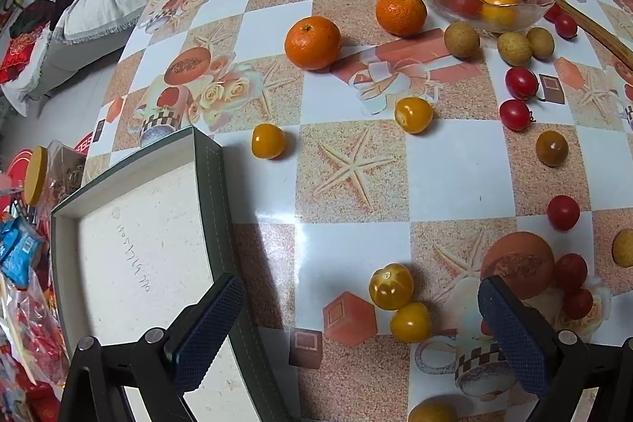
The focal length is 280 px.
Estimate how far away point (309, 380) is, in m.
0.14
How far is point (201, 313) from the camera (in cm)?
7.5
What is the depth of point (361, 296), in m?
0.15
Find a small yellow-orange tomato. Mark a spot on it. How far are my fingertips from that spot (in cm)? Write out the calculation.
Where the fingertips would meet: pixel (358, 268), depth ≈ 13.1 cm
Small yellow-orange tomato: pixel (268, 138), depth ≈ 15.9 cm
Forward = object depth − fingertip depth = 15.9 − 13.1 = 2.8 cm
Right of the fingertips ≈ -5.3 cm
Down from the fingertips ≈ -6.8 cm
Straight-line distance = √(forward² + right² + down²) = √(2.8² + (-5.3)² + (-6.8)²) = 9.1 cm
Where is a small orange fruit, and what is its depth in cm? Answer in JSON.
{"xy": [314, 37], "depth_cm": 15.8}
